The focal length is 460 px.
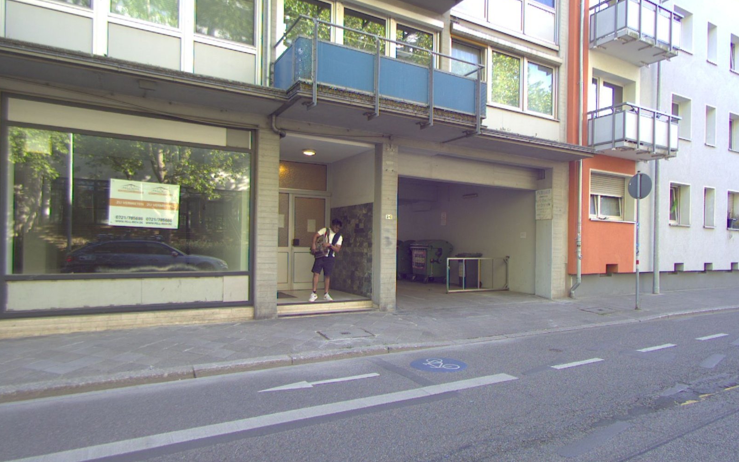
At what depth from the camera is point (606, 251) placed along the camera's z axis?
12.9m

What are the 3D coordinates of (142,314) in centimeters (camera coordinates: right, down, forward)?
(-364, 129, 736)

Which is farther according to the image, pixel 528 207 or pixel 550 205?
pixel 528 207

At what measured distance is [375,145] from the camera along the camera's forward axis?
31.5 ft

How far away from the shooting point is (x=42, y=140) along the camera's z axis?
7038 millimetres

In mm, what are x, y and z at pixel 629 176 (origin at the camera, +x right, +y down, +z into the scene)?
(6353, -1279, 11045)

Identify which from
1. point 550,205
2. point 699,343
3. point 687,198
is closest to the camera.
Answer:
point 699,343

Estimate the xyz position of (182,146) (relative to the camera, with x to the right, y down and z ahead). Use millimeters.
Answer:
(-3231, -1409, 7957)

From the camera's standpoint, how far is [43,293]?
6.77m

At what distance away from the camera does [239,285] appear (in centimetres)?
814

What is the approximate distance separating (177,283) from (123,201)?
151cm

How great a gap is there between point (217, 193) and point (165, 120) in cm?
348

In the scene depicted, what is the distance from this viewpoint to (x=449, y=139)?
402 inches

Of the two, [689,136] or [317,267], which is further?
[689,136]

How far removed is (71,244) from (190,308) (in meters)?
14.2

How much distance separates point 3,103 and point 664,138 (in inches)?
569

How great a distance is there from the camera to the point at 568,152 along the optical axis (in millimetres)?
11322

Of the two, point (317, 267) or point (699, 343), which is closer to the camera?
point (699, 343)

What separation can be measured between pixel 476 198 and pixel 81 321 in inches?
442

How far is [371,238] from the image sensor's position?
31.7ft

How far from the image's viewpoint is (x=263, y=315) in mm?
8215

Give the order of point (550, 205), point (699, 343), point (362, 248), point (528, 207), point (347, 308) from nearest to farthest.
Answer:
point (699, 343) < point (347, 308) < point (362, 248) < point (550, 205) < point (528, 207)

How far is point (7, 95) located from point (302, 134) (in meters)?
4.47
